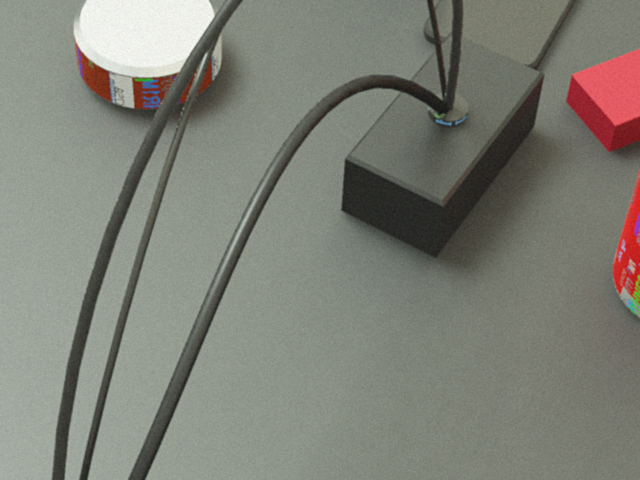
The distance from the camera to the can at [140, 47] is 37 inches.
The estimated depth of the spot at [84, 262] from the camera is 35 inches.
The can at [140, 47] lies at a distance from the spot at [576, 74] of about 10 inches.
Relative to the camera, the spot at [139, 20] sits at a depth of 38 inches.
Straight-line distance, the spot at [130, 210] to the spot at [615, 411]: 11 inches.
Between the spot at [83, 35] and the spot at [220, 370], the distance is 9 inches.
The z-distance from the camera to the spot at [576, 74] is 38 inches.
